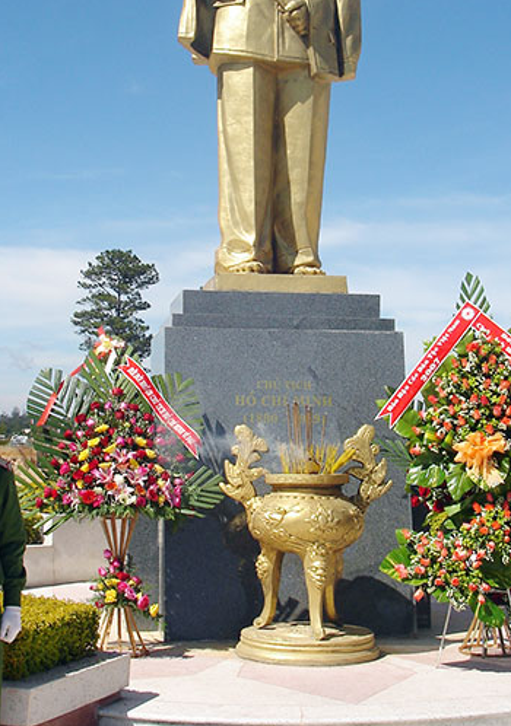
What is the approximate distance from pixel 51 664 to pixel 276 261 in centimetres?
418

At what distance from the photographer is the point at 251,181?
7.62 metres

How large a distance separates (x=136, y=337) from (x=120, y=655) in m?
33.1

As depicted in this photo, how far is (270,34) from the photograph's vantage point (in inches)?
297

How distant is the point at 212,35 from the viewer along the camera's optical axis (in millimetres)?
7668

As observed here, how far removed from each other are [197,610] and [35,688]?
2.61 m

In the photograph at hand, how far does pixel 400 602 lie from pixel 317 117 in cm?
383

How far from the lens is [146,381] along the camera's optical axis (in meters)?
6.33

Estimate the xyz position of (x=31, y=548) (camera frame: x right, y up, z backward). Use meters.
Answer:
(-2.20, -1.82, -9.56)

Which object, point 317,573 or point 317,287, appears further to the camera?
point 317,287

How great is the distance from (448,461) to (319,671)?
1508mm

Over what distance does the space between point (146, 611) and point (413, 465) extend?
196 cm

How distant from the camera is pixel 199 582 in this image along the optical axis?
22.1 feet

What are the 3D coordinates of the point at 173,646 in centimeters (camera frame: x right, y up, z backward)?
(-55, -190, -658)

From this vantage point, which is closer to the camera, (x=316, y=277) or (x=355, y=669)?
(x=355, y=669)

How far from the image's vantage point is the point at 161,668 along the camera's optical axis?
5.85 metres

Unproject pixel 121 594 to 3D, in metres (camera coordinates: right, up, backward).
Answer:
(-0.84, -1.44, -6.10)

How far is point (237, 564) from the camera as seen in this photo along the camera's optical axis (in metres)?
6.78

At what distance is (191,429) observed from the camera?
657 cm

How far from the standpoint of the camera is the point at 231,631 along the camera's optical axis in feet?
22.1
